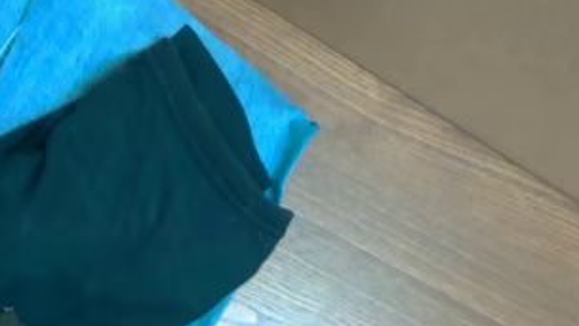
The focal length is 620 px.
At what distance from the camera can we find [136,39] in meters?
0.432

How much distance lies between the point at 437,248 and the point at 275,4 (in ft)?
0.892

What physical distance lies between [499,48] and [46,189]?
0.365m

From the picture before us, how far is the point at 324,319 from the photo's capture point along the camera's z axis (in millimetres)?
518

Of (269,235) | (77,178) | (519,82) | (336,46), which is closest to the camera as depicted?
(77,178)

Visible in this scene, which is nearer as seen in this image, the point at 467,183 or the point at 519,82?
the point at 519,82

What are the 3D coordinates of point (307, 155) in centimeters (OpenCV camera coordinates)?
(1.7, -0.7, 55.3)

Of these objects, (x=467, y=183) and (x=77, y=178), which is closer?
(x=77, y=178)

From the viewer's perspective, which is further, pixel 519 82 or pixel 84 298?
pixel 519 82

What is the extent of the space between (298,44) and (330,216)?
6.48 inches

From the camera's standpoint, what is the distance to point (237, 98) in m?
0.424

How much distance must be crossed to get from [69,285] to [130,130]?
0.291 ft

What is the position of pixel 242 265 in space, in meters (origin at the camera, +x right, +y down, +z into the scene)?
(-0.029, 0.065, 0.405)

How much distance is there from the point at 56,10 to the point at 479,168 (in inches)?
16.53

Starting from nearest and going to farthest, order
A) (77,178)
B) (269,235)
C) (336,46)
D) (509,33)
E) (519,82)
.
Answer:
(77,178) → (269,235) → (509,33) → (519,82) → (336,46)

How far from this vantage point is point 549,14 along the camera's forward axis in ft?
1.487

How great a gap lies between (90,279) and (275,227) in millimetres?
128

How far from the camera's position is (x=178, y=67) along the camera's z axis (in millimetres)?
380

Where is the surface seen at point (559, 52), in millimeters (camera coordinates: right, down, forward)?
(218, -89, 483)

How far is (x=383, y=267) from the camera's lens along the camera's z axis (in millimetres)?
551

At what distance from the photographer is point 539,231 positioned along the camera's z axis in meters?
0.630

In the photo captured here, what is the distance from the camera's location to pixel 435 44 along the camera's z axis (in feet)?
1.743

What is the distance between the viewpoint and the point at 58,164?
1.104ft
